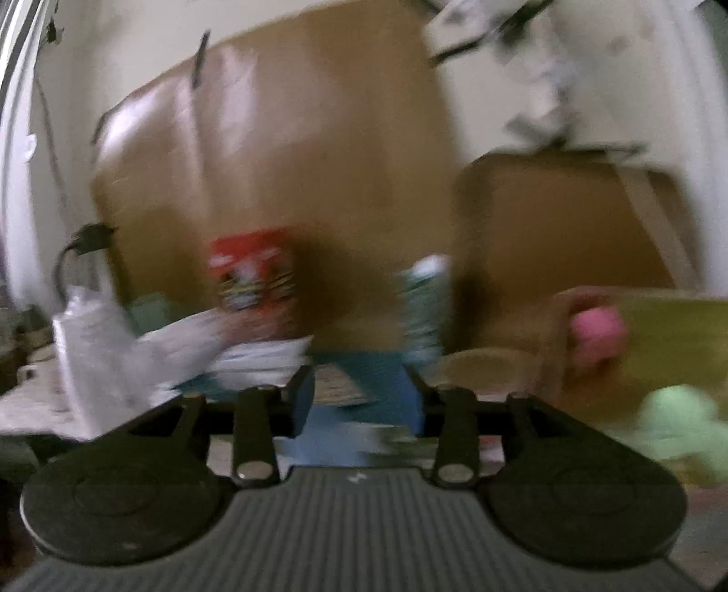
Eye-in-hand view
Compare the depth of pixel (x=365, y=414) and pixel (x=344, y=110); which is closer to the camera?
pixel (x=365, y=414)
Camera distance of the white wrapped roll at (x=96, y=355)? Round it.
0.24 meters
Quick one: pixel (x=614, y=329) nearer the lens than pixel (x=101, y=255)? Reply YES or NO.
YES
